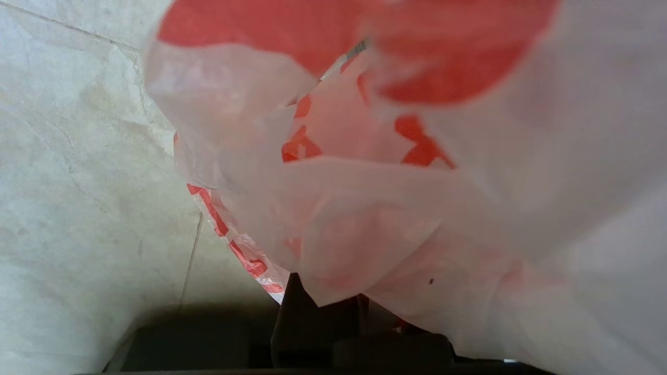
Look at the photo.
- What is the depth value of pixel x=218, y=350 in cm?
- 46.8 cm
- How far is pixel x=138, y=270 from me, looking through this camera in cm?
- 47.8 cm
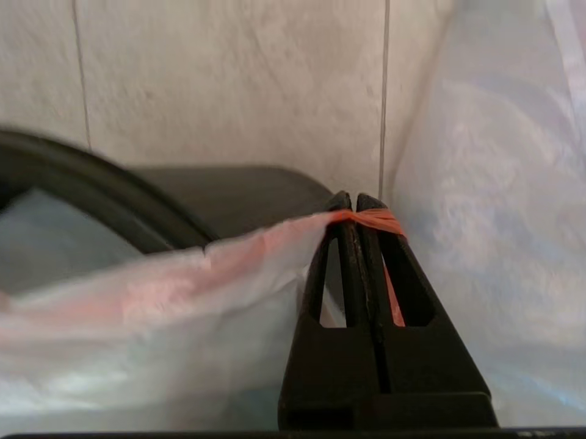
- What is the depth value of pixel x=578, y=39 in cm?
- 20.2 cm
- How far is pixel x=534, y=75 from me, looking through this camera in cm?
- 21.9 cm
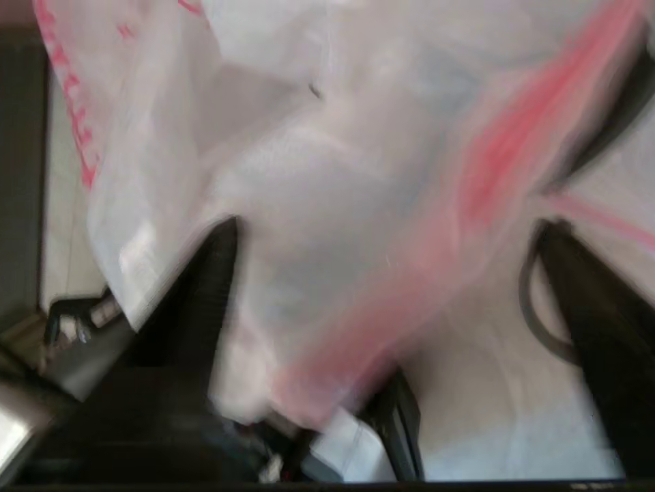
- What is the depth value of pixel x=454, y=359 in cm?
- 66.1 cm
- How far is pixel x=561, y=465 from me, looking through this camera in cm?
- 65.1 cm
